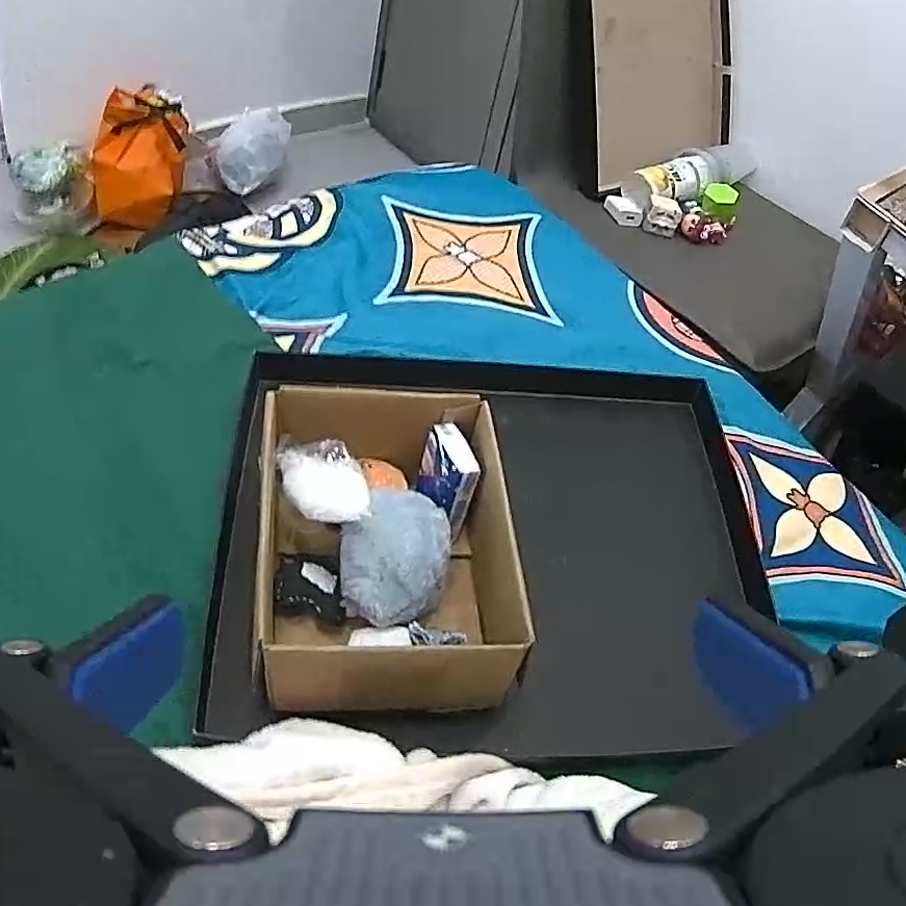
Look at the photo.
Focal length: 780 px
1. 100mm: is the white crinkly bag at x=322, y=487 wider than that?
no
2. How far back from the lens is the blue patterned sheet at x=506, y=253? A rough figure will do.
around 84cm
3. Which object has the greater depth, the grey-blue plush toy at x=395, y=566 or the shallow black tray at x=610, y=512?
the shallow black tray
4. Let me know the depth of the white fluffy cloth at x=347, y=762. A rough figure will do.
around 39cm
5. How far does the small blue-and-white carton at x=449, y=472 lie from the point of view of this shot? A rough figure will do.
around 53cm
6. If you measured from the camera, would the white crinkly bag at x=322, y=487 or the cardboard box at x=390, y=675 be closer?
the cardboard box
